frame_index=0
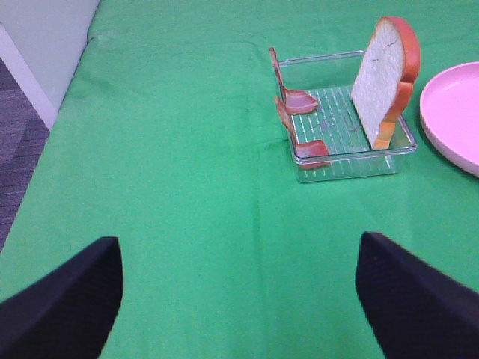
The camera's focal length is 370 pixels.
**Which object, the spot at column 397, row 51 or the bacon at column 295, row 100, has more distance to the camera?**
The bacon at column 295, row 100.

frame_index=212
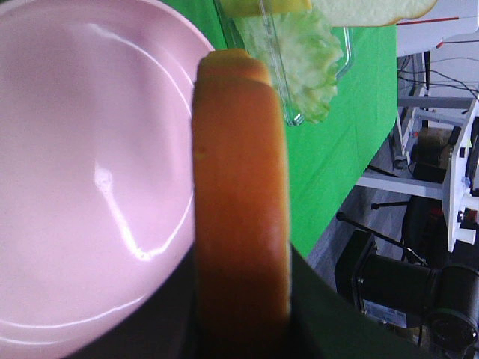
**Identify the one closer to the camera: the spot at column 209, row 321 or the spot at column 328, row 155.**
The spot at column 209, row 321.

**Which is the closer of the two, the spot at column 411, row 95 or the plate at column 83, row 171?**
The plate at column 83, row 171.

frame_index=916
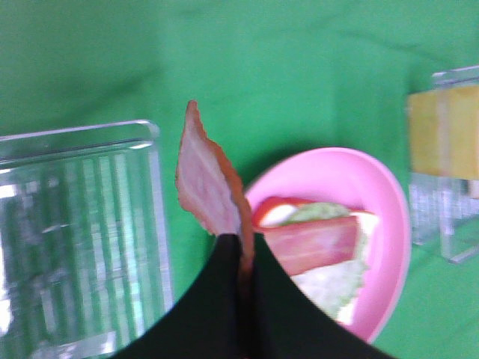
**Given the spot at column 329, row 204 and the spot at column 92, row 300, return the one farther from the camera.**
The spot at column 329, row 204.

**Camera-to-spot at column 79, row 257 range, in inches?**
Around 10.3 inches.

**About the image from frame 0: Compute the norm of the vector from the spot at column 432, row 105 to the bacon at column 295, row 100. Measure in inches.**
Around 6.9 inches.

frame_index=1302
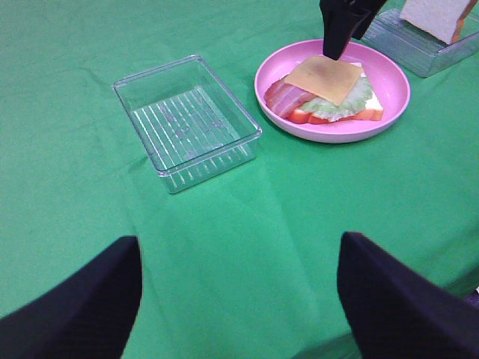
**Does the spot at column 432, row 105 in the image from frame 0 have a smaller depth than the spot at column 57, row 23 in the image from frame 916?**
Nope.

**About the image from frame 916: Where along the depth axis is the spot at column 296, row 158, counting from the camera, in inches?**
Around 11.9 inches.

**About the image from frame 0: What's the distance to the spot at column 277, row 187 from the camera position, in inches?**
Around 17.3 inches.

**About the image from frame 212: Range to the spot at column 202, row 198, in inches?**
Around 2.6 inches.

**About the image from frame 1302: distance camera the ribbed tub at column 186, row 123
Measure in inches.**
Around 20.4 inches.

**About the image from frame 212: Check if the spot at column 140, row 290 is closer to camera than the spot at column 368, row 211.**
Yep.

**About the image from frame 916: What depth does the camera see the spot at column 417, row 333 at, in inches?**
Around 17.2 inches.

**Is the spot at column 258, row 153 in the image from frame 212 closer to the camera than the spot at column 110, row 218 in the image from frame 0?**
Yep.

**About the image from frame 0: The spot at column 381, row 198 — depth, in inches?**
Around 16.4 inches.

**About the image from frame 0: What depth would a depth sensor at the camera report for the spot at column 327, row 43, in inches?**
Around 24.7 inches.

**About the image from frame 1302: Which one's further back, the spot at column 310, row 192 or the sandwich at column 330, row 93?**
The sandwich at column 330, row 93.

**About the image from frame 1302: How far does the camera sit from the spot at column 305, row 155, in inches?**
Around 18.5 inches.

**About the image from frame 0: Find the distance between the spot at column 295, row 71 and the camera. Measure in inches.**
Around 21.0 inches.

